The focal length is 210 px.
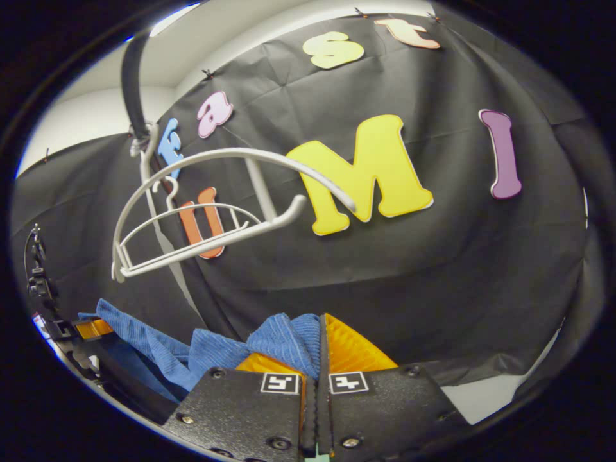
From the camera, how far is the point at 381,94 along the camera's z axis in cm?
43.0

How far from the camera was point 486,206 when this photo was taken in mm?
387

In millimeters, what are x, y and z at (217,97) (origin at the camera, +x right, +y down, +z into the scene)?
(-393, -648, 636)

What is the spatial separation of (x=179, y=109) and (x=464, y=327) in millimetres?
1677

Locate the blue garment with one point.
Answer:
(210,350)

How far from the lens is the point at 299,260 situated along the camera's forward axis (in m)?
0.657

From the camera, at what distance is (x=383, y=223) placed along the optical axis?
0.528 m

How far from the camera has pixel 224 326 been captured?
90.2cm

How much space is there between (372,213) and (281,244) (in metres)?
0.310

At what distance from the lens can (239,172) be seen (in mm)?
671

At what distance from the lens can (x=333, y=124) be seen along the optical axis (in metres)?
0.515

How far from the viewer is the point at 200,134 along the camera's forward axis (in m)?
0.709

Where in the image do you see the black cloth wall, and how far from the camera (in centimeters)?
(416, 276), 53.0 centimeters

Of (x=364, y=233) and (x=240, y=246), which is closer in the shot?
(x=364, y=233)

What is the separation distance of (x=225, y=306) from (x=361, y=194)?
82.1 centimetres

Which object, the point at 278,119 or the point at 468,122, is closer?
the point at 468,122

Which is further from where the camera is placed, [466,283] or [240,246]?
[240,246]

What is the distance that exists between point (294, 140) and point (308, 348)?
0.619 m

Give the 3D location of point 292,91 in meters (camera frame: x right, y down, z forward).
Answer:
(-0.057, -0.526, 0.532)
